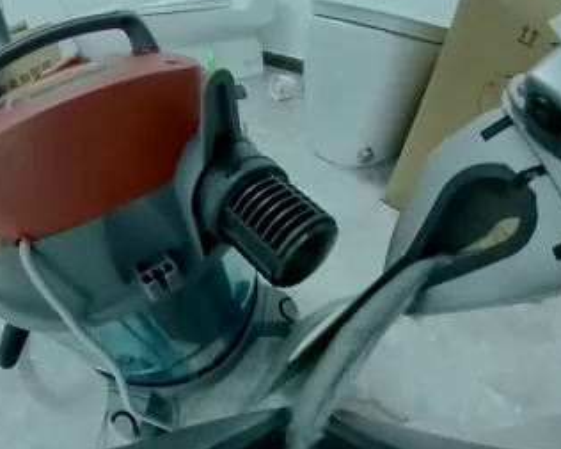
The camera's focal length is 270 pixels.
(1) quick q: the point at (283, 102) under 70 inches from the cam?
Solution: yes
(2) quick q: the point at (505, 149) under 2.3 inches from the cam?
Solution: no
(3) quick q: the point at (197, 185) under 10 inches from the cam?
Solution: yes
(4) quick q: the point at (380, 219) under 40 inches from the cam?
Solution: yes
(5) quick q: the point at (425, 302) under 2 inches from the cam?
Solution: no
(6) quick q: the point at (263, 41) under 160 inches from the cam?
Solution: yes
